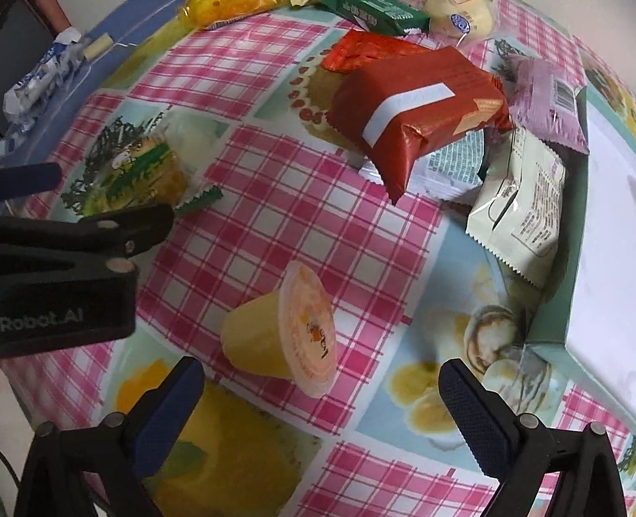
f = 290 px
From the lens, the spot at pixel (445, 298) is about 123 mm away.
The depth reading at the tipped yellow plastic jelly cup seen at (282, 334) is 79 mm.
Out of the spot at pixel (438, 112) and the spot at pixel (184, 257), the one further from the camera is the spot at pixel (184, 257).
